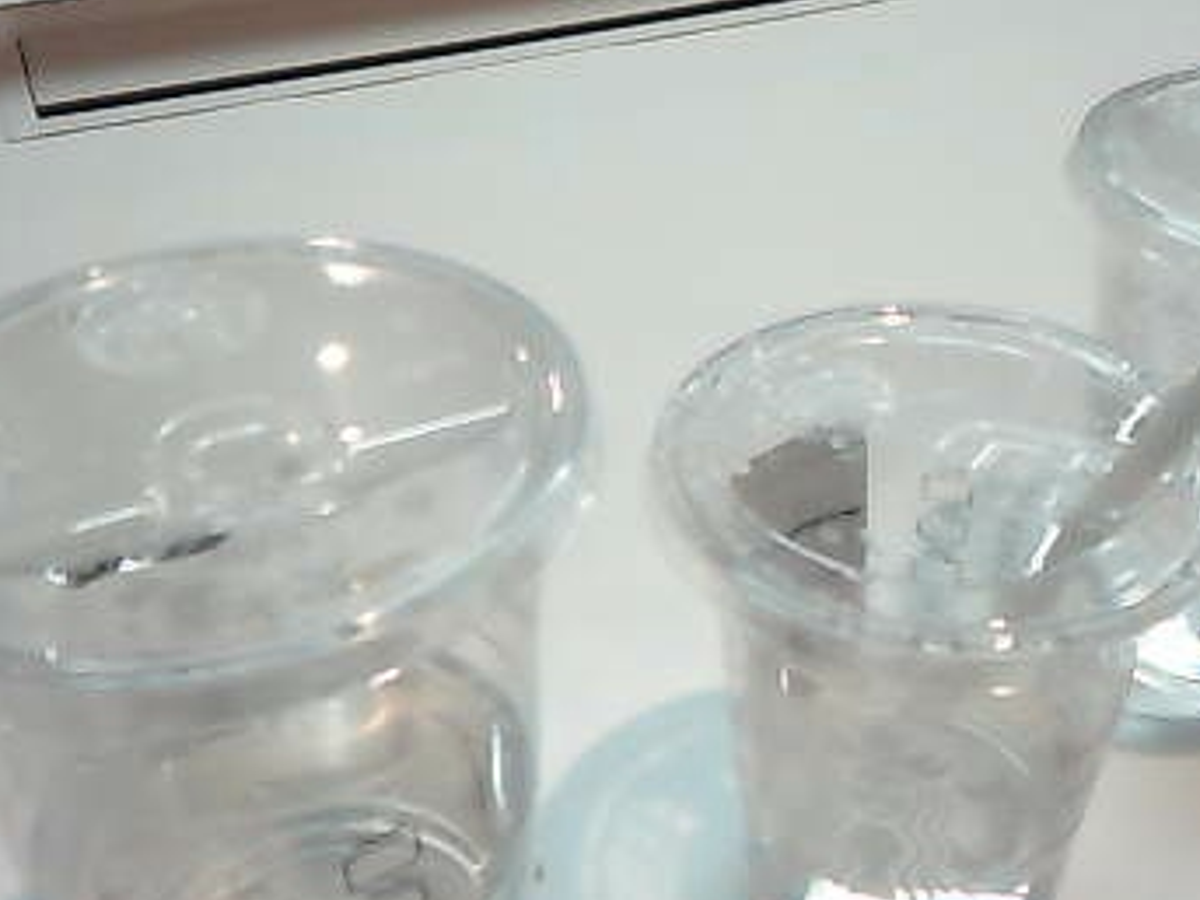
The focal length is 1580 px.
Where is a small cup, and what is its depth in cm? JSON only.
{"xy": [865, 467], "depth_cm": 26.1}
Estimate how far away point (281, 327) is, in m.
0.22
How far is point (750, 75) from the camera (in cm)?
66.3
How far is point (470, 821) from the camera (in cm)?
21.4
